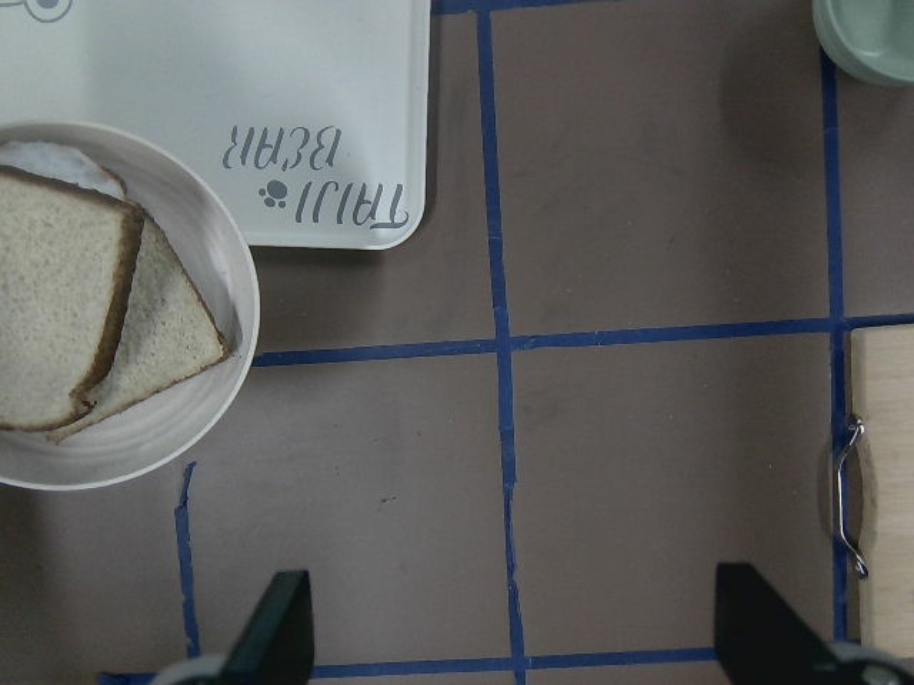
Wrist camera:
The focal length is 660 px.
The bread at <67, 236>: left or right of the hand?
left
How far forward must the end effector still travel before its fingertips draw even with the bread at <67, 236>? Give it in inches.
6.9
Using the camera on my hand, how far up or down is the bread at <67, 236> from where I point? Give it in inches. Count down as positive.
-3.6
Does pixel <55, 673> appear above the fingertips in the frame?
no
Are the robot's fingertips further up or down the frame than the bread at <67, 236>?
down
